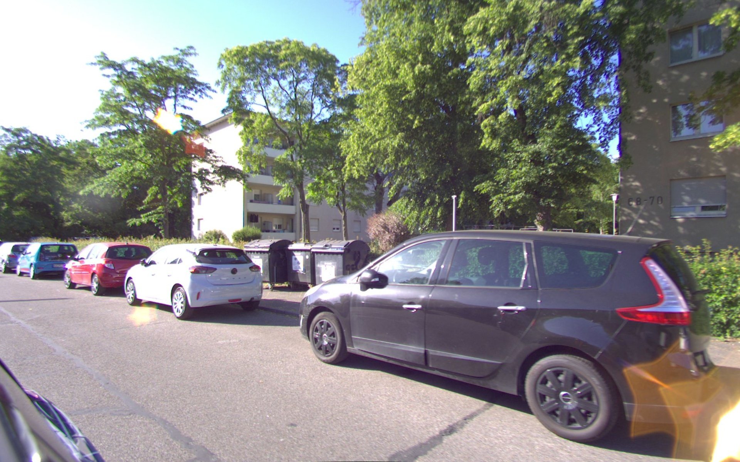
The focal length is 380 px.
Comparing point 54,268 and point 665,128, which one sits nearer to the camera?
point 665,128

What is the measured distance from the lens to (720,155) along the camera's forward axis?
1330 centimetres

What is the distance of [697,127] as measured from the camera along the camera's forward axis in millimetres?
11839

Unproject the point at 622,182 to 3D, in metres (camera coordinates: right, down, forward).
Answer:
(10.21, -1.82, 15.21)

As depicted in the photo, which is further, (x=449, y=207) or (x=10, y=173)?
(x=10, y=173)

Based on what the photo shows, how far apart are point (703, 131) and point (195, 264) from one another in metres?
17.4

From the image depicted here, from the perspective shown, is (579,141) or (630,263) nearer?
(630,263)

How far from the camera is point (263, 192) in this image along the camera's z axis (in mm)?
39774

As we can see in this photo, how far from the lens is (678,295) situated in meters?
2.70

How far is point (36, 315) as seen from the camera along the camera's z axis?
7.79 metres

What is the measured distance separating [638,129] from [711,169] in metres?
2.71

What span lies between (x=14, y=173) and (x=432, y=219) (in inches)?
1719

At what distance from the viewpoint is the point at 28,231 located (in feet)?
138

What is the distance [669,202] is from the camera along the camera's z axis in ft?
46.7

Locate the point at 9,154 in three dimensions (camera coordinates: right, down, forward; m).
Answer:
(-35.87, -7.33, 38.87)

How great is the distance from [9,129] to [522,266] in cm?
5376

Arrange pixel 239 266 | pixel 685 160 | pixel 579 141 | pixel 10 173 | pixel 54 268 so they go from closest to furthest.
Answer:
pixel 239 266
pixel 579 141
pixel 685 160
pixel 54 268
pixel 10 173

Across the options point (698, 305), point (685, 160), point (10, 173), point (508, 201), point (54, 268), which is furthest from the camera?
point (10, 173)

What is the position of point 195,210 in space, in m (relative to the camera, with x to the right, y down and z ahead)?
(-19.08, -2.14, 43.49)

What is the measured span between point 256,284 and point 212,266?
1.01 m

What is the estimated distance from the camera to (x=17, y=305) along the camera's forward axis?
29.8 ft

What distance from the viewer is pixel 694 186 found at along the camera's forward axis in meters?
13.9

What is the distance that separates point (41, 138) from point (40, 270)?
1449 inches
